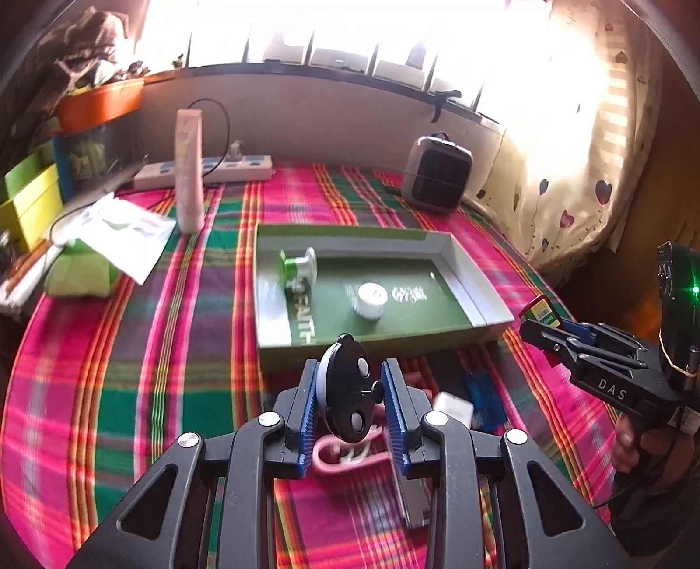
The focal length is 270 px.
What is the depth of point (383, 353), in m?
0.20
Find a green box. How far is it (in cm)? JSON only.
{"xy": [443, 303], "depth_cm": 28.3}
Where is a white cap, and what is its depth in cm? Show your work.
Location: (372, 297)
Endpoints: (364, 317), (377, 284)
Size in the image = √((377 - 364)² + (317 - 284)²) = 35 px
Actual size ≈ 3.3 cm
Distance from the camera = focal length × actual size / size in the image = 270 × 3.3 / 35 = 25.5 cm
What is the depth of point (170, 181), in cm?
35.0
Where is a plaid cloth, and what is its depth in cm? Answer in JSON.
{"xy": [171, 388], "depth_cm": 15.5}
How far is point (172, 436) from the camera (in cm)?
13.2
